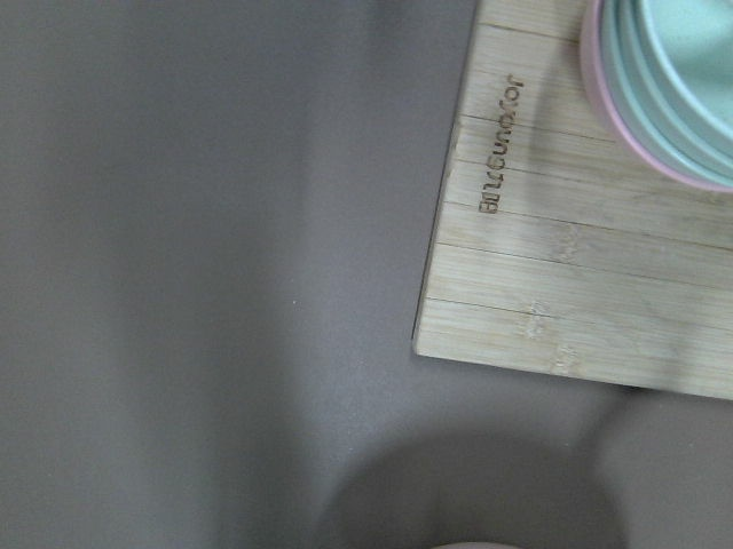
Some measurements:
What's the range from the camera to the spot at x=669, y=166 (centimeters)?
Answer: 21.5 centimeters
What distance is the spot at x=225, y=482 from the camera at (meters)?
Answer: 0.323 meters
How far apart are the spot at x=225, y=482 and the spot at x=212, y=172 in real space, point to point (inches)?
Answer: 7.3 inches
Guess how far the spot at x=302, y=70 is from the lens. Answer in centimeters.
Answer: 27.8 centimeters
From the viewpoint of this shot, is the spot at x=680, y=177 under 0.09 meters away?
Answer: no
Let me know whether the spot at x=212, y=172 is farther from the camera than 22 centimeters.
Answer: yes
